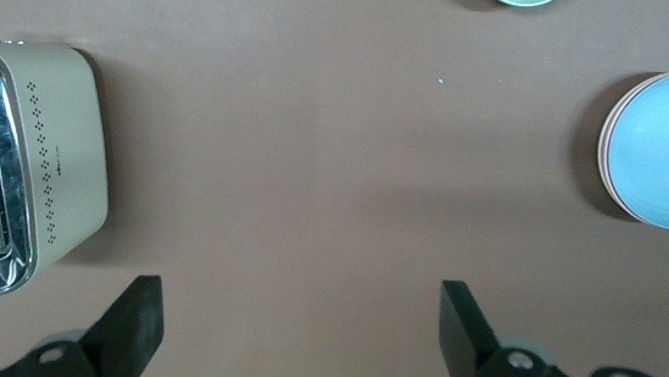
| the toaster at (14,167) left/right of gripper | Left. |
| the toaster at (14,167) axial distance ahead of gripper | 11.0 in. |
